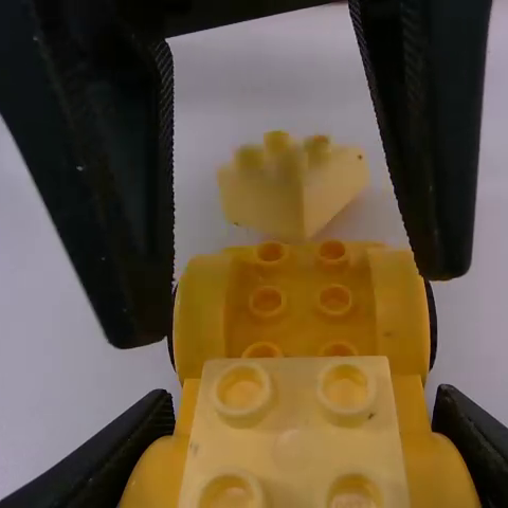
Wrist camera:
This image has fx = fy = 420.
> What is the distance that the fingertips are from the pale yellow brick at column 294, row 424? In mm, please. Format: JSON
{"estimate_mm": 33}
